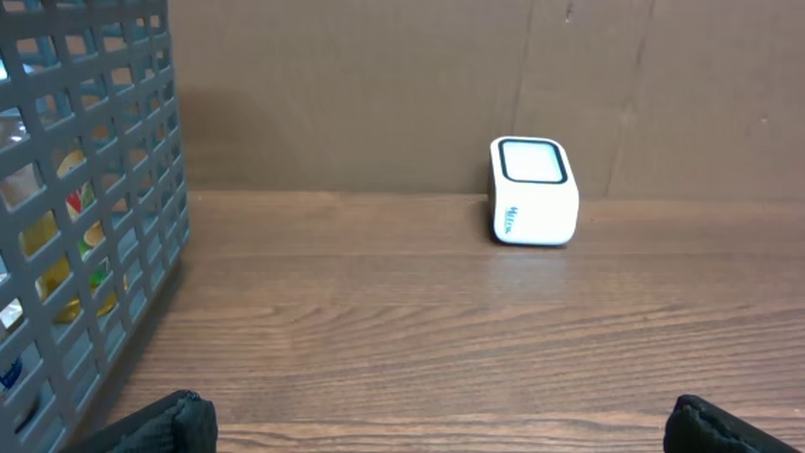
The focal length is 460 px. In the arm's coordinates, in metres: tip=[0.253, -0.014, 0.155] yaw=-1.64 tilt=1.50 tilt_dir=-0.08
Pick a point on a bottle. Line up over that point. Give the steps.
Bottle: at (3, 129)
Spot straight below the gripper: below the picture
Offset right in the picture ≈ -0.167 m
Offset up in the picture ≈ 0.112 m
Picture right, in the arm's axes = (cos(yaw), sin(yaw)) = (cos(-1.64), sin(-1.64)) = (-0.069, -0.998)
Picture up, in the arm's axes = (-sin(yaw), cos(yaw)) = (0.998, -0.069)
Move = offset right · picture right + offset up · picture up = -0.167 · (-0.069, -0.998) + 0.112 · (0.998, -0.069) = (0.123, 0.159) m
Goal = tip + move = (0.253, -0.014) + (0.123, 0.159) = (0.376, 0.145) m
Length of the move = √(0.123² + 0.159²) = 0.201 m
Lined up before the move (within 0.02 m)? 0.201 ≥ 0.02, so no
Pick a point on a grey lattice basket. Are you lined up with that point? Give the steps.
Grey lattice basket: at (82, 50)
Spot straight below the gripper: below the picture
Offset right in the picture ≈ -0.186 m
Offset up in the picture ≈ 0.195 m
Picture right, in the arm's axes = (cos(yaw), sin(yaw)) = (cos(-1.64), sin(-1.64)) = (-0.069, -0.998)
Picture up, in the arm's axes = (-sin(yaw), cos(yaw)) = (0.998, -0.069)
Move = offset right · picture right + offset up · picture up = -0.186 · (-0.069, -0.998) + 0.195 · (0.998, -0.069) = (0.207, 0.172) m
Goal = tip + move = (0.253, -0.014) + (0.207, 0.172) = (0.460, 0.158) m
Length of the move = √(0.207² + 0.172²) = 0.269 m
Lined up (within 0.02 m)? 0.269 ≥ 0.02, so no
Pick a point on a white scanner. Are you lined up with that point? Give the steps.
White scanner: at (532, 179)
Spot straight below the gripper: below the picture
Offset right in the picture ≈ 0.116 m
Offset up in the picture ≈ 0.410 m
Picture right, in the arm's axes = (cos(yaw), sin(yaw)) = (cos(-1.64), sin(-1.64)) = (-0.069, -0.998)
Picture up, in the arm's axes = (-sin(yaw), cos(yaw)) = (0.998, -0.069)
Move = offset right · picture right + offset up · picture up = 0.116 · (-0.069, -0.998) + 0.410 · (0.998, -0.069) = (0.401, -0.144) m
Goal = tip + move = (0.253, -0.014) + (0.401, -0.144) = (0.654, -0.158) m
Length of the move = √(0.401² + (-0.144)²) = 0.426 m
Lined up (within 0.02 m)? 0.426 ≥ 0.02, so no
